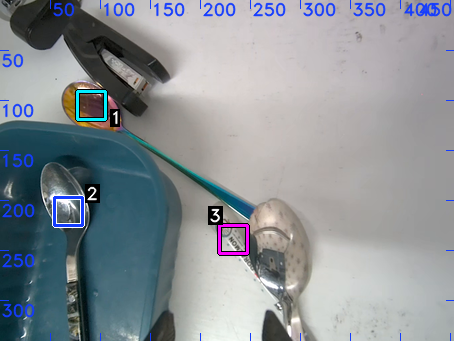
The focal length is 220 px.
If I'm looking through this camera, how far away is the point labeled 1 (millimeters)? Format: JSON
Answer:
{"answer_mm": 202}
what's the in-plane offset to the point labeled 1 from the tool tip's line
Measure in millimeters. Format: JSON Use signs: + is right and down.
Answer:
{"right_mm": -109, "down_mm": -66}
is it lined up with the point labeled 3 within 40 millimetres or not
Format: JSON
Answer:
{"answer": true}
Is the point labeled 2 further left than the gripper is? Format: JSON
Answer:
{"answer": true}
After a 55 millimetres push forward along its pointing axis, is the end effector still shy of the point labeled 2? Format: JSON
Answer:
{"answer": true}
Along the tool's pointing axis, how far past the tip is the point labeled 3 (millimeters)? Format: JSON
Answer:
{"answer_mm": 87}
